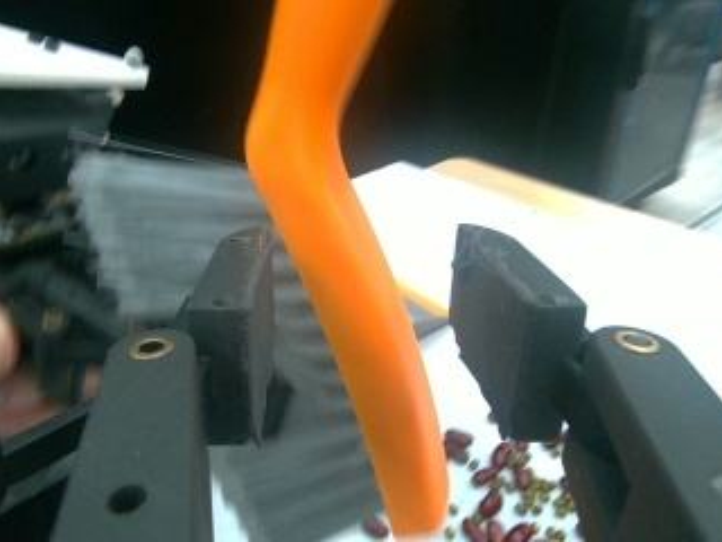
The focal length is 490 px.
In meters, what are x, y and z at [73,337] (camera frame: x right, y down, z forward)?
(-0.084, 0.020, 0.138)

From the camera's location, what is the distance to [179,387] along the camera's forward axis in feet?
0.199

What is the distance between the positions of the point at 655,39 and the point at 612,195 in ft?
1.486

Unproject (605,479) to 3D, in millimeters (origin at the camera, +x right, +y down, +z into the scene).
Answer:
(34, 29, 70)

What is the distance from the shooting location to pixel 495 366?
88mm

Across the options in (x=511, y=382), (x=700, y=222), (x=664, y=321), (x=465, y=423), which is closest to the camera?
(x=511, y=382)

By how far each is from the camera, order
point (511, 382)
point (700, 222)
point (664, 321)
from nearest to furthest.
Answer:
point (511, 382)
point (664, 321)
point (700, 222)

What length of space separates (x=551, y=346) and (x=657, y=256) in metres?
0.419

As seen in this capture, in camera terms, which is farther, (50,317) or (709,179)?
(709,179)

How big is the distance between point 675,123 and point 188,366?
6.884 feet

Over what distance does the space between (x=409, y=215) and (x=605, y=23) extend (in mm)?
1142

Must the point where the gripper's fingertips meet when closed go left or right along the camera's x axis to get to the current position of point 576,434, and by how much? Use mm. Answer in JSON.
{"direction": "right", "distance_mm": 31}

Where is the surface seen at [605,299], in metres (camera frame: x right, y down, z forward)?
(0.184, 0.021, 0.382)

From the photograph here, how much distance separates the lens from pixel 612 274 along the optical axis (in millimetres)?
408

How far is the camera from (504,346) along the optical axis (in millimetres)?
84

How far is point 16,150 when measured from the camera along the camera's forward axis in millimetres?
143

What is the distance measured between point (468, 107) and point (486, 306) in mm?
1480

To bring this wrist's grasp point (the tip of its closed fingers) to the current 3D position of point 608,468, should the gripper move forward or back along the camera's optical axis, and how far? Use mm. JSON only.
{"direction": "back", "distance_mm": 41}

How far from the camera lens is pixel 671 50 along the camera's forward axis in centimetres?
150.6

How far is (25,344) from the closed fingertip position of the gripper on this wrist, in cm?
10.3

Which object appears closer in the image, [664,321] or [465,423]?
[465,423]

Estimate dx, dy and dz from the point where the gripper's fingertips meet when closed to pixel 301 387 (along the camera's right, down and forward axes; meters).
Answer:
(-0.018, 0.027, 0.026)

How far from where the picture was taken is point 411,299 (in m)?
0.389

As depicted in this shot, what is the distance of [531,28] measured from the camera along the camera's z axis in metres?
1.334

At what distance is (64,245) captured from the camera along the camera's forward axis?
0.159 m

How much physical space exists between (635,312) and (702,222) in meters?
1.732

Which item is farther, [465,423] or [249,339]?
[465,423]
